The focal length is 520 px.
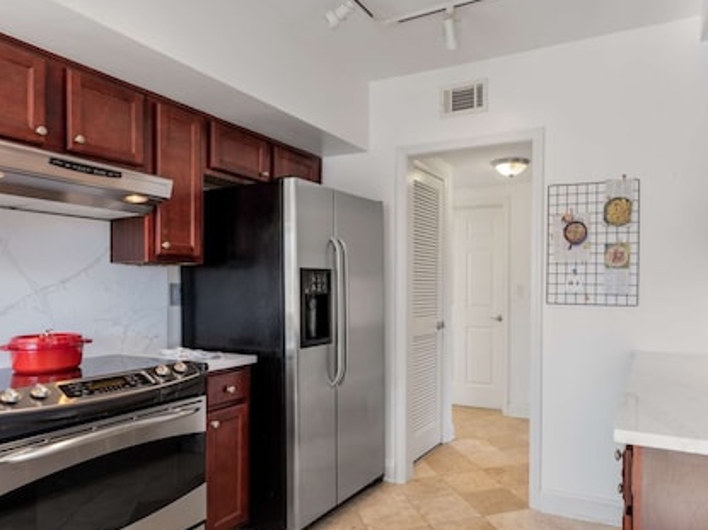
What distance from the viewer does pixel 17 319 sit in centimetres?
234

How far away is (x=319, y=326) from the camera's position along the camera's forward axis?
8.93 ft

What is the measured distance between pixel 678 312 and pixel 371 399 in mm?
1740

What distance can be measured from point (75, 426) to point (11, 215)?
1062 millimetres

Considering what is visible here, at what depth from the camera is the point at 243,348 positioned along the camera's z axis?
269 cm

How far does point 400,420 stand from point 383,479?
41 centimetres

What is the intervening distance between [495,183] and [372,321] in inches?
101

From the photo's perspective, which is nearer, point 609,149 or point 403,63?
point 609,149

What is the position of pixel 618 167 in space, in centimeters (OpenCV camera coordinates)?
(140, -51, 263)

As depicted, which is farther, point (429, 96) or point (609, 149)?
point (429, 96)

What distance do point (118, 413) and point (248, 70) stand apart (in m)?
1.61

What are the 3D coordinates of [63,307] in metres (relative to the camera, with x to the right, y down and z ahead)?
(-1.30, 0.20, 2.49)

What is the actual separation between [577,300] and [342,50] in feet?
6.36

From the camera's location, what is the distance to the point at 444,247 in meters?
4.02

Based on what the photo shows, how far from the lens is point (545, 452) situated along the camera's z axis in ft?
9.02

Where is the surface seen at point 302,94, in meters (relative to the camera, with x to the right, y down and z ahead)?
(-0.26, -0.92, 2.89)

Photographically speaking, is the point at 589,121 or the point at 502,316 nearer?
the point at 589,121

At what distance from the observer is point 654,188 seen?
2.54 metres

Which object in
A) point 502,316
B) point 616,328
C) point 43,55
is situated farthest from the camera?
point 502,316

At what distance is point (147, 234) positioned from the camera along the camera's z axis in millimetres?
2499

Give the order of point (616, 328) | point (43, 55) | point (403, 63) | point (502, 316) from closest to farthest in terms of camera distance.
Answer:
point (43, 55), point (616, 328), point (403, 63), point (502, 316)

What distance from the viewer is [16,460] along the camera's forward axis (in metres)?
1.65

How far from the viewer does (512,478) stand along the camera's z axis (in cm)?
322
